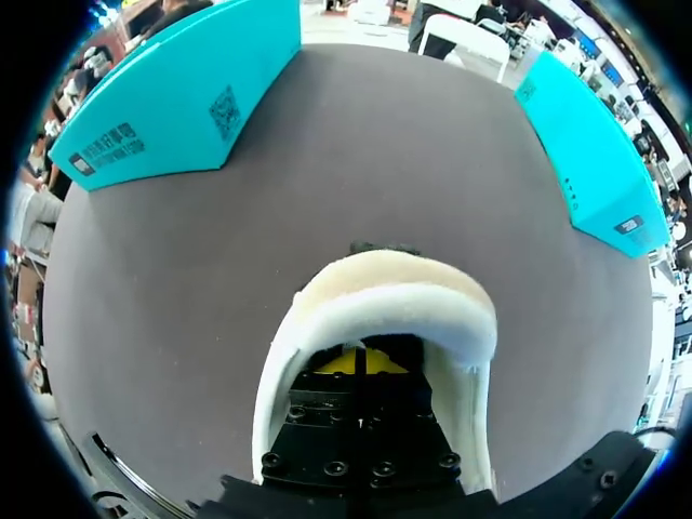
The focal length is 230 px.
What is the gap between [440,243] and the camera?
0.561ft

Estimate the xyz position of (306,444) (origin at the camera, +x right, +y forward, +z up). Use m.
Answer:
(-0.016, 0.050, -0.052)

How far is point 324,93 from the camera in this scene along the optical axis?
20.7cm

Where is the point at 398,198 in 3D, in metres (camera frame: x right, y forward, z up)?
(0.029, 0.177, 0.055)

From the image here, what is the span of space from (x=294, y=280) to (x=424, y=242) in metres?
0.10

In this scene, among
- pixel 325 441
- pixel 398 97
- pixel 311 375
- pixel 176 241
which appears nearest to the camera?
pixel 325 441

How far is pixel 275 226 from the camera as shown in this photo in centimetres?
16.2

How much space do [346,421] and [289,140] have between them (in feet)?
0.72

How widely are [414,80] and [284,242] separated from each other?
0.28 metres

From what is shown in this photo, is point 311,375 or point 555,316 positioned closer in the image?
point 311,375

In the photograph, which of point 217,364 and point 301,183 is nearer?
point 217,364

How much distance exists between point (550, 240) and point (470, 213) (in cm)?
11.6

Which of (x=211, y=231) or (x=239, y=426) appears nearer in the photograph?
(x=239, y=426)

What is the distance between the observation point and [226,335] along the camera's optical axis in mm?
138

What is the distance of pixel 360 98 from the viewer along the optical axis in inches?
8.22

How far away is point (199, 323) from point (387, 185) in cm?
18.7

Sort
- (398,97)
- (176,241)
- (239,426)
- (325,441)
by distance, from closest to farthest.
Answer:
(325,441) < (239,426) < (176,241) < (398,97)

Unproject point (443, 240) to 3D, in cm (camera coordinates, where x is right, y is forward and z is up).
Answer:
(6.5, 17.2, 2.0)

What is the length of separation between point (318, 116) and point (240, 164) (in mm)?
93

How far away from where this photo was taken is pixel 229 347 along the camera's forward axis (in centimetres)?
13.6

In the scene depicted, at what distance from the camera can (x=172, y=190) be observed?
161mm

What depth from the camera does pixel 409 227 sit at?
17.2 cm

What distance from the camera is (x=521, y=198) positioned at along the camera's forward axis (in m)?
0.20
